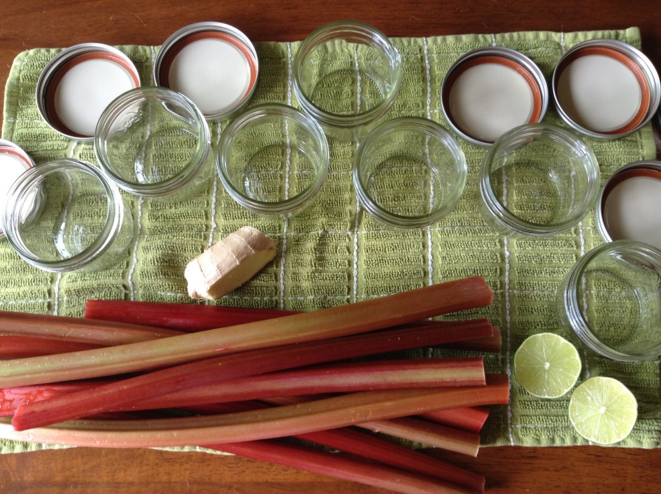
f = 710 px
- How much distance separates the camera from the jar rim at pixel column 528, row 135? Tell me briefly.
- Estimated at 45.7 centimeters.
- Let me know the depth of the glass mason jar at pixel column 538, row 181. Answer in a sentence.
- Its depth is about 47.3 centimeters.
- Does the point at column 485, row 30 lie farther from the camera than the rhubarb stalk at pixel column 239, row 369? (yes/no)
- Yes
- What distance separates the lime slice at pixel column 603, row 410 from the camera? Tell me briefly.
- Around 42.8 centimeters.
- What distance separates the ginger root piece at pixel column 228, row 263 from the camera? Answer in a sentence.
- It's about 43.4 centimeters away.
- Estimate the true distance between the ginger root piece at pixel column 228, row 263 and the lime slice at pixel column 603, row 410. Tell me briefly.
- Best guess: 24.3 centimeters.
